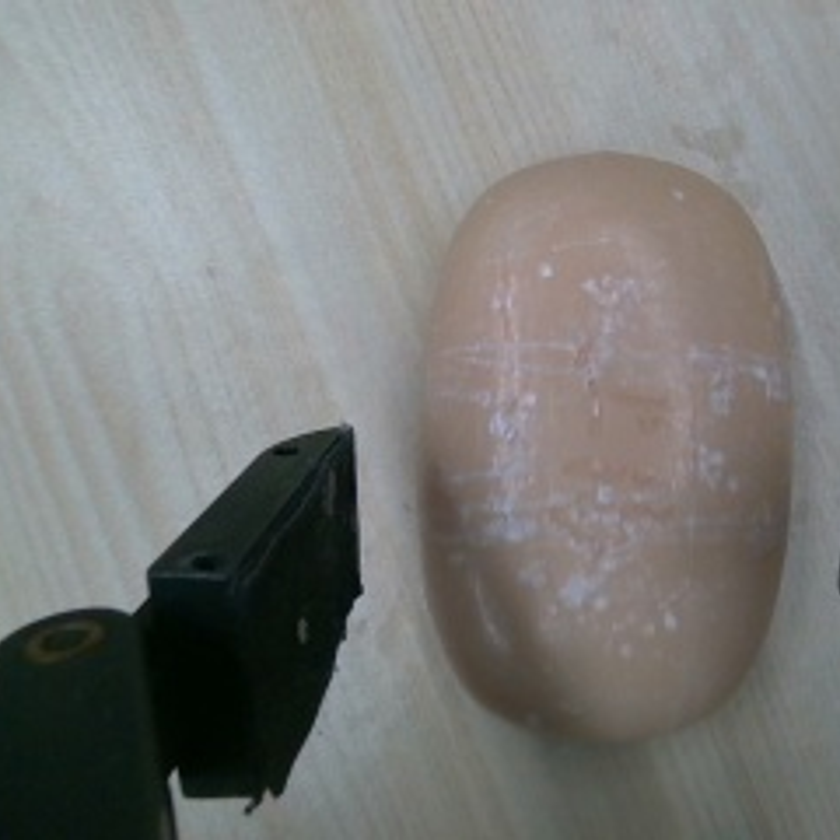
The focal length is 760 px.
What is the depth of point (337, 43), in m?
0.135
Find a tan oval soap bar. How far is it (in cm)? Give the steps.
Pixel: (607, 397)
Edges: (607, 155), (607, 740)
Apparent span = 740 - 155 = 585 px
Actual span ≈ 8.9 cm
Distance = focal length × actual span / apparent span = 760 × 8.9 / 585 = 11.6 cm
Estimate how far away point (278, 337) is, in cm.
13.5
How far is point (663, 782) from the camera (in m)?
0.136
